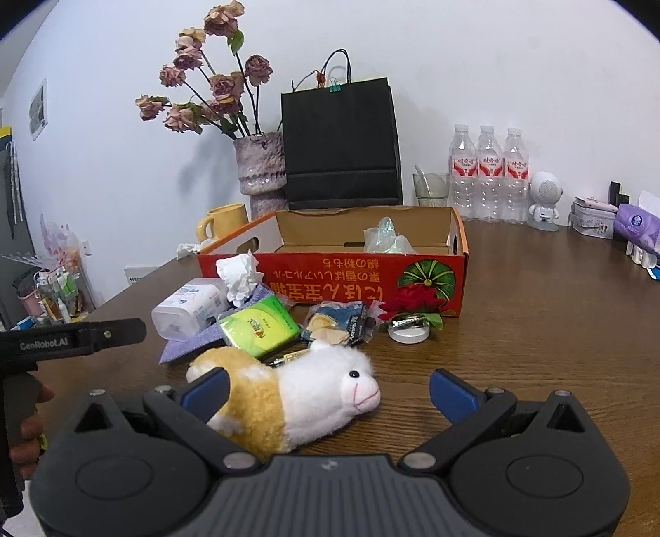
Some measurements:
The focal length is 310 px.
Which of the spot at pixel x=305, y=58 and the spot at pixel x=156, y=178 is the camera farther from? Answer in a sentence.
Looking at the spot at pixel x=305, y=58 and the spot at pixel x=156, y=178, the one further back is the spot at pixel x=156, y=178.
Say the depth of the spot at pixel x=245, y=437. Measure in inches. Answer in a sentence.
In this image, the depth of the spot at pixel x=245, y=437 is roughly 6.1 in.
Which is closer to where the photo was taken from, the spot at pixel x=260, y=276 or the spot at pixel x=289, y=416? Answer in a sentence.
Depth-wise, of the spot at pixel x=260, y=276 and the spot at pixel x=289, y=416, the nearer is the spot at pixel x=289, y=416.
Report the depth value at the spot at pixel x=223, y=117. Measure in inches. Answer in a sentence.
The spot at pixel x=223, y=117 has a depth from the camera of 25.3 in.
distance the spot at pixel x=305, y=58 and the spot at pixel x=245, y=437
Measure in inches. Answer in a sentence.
The spot at pixel x=305, y=58 and the spot at pixel x=245, y=437 sit about 32.6 in from each other.
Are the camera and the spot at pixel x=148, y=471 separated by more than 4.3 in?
no
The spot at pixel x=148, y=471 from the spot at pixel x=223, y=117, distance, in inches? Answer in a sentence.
The spot at pixel x=148, y=471 and the spot at pixel x=223, y=117 are 31.6 in apart.
